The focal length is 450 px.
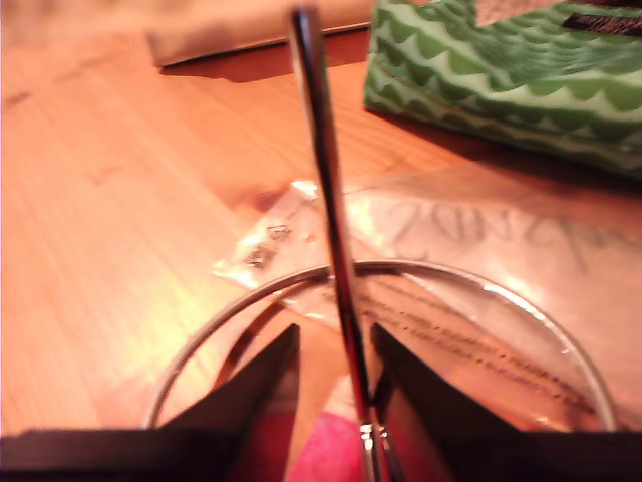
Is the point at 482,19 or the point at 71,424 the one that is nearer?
the point at 71,424

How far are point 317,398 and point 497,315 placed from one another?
0.072 meters

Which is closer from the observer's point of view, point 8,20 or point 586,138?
point 586,138

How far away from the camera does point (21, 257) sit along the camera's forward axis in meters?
0.235

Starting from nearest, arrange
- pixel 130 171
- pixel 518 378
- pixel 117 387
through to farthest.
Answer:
pixel 518 378
pixel 117 387
pixel 130 171

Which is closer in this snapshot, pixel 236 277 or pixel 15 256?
pixel 236 277

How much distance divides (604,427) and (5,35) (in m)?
0.633

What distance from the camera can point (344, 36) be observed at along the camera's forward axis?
35.9cm

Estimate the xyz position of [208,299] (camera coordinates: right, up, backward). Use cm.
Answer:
(-5.2, -2.4, -19.6)

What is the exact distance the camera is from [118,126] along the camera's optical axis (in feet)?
1.036

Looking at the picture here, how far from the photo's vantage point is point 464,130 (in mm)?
228

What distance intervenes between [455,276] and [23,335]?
0.187 m

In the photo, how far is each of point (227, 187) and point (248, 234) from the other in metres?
0.043

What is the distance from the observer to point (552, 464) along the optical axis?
0.052m

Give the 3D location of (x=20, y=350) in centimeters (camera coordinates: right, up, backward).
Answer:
(-13.1, -4.6, -19.3)

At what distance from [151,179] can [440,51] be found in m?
0.172

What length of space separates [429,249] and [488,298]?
0.109 feet

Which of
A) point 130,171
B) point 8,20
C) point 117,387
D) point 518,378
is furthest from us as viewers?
point 8,20

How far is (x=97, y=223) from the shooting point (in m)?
0.245

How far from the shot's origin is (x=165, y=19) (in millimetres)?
343

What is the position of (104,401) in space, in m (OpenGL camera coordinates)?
(-0.083, -0.059, -0.170)

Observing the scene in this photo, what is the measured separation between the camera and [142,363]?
179mm

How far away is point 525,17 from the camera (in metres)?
0.289
